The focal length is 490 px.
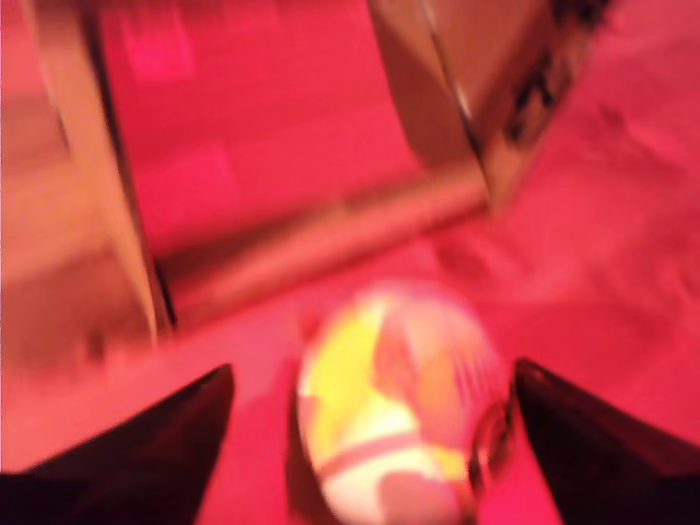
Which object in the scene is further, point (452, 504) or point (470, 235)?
point (470, 235)

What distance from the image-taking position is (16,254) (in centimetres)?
17.0

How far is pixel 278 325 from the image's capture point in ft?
0.557

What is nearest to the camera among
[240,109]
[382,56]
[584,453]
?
[584,453]

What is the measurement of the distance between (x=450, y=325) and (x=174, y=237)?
89 mm

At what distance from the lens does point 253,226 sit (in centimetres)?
16.5

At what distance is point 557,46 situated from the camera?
0.541 feet

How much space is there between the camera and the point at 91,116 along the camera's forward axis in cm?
9.7

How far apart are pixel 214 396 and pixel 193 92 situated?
10.1 centimetres

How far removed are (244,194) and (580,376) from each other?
13.4 centimetres

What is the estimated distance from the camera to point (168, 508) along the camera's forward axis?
3.75 inches

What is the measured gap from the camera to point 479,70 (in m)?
0.195

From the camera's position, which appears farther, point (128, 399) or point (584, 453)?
point (128, 399)

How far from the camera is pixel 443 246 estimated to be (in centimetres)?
20.2

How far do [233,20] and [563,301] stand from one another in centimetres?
16.0

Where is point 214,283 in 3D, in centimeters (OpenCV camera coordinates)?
(-4.4, 0.5, 15.8)

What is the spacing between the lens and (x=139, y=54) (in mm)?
155

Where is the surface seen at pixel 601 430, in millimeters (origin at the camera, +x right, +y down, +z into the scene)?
(44, 29, 89)

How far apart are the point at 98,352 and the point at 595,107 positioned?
27.5cm

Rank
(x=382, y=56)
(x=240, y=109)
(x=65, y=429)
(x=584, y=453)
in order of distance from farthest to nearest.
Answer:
(x=382, y=56) > (x=240, y=109) > (x=65, y=429) > (x=584, y=453)

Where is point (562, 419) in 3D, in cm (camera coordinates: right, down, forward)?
(4.3, 3.1, 10.1)

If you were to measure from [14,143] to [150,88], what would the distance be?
8.5 centimetres

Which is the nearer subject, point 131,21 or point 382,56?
point 131,21
